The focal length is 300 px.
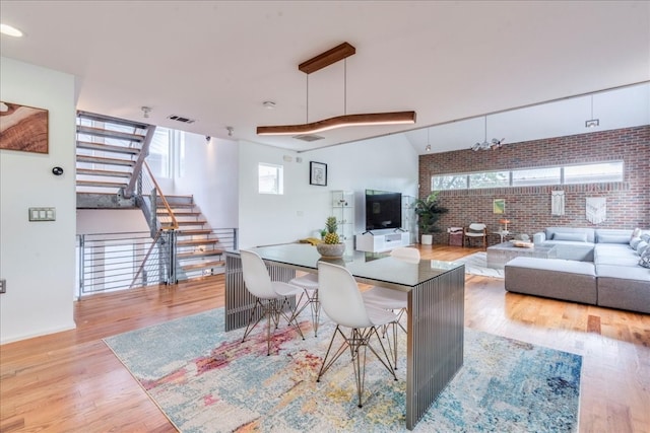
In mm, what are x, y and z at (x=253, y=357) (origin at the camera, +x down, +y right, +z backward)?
(1096, -556, -2361)

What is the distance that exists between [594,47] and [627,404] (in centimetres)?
248

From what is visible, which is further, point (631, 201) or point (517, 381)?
point (631, 201)

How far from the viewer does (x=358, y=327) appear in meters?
1.79

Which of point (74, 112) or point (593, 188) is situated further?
point (593, 188)

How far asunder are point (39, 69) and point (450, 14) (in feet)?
11.2

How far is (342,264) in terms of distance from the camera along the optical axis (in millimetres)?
2205

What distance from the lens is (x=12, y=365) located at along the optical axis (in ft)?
7.30

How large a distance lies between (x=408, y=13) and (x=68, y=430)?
3086mm

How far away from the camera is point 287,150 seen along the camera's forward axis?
6117 millimetres

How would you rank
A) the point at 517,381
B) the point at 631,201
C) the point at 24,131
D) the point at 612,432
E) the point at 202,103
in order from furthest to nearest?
1. the point at 631,201
2. the point at 202,103
3. the point at 24,131
4. the point at 517,381
5. the point at 612,432

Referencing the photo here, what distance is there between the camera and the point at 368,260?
7.91ft

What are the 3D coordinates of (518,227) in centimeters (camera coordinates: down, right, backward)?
(30, 526, -827)

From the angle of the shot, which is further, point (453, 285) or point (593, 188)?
point (593, 188)

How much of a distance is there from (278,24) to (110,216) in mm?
6946

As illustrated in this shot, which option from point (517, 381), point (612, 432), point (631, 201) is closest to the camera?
point (612, 432)

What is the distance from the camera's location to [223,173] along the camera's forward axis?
583cm

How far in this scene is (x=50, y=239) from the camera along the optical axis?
9.16 ft

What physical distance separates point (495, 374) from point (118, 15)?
11.5 feet

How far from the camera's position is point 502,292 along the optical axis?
4188 mm

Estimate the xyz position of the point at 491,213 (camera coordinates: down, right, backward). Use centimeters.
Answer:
(-9, 476, -872)

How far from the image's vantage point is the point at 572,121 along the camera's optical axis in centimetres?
720

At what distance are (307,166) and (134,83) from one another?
12.6ft
